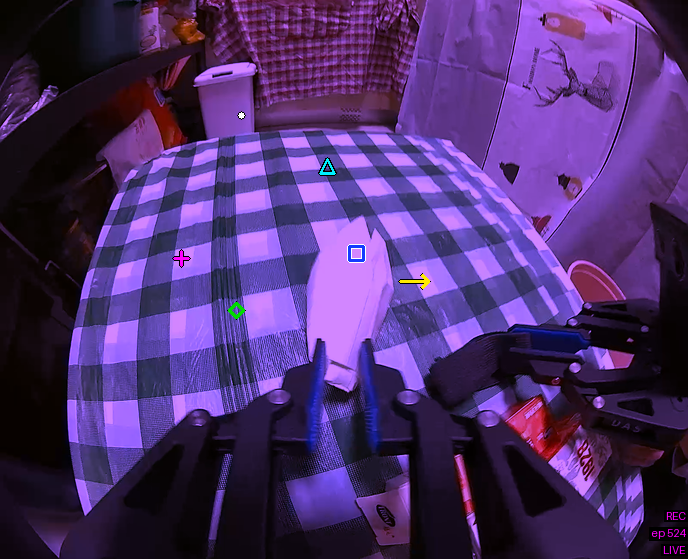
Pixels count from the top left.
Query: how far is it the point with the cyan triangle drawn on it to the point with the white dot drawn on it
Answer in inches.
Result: Approximately 26.8in.
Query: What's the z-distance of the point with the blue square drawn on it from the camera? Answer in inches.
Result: 5.9in from the camera.
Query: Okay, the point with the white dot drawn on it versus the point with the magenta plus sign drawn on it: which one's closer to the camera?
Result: Closer: the point with the magenta plus sign drawn on it
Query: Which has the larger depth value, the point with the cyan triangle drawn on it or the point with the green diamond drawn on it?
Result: The point with the cyan triangle drawn on it, it's more distant.
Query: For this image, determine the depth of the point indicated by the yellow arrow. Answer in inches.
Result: Roughly 7.6in.
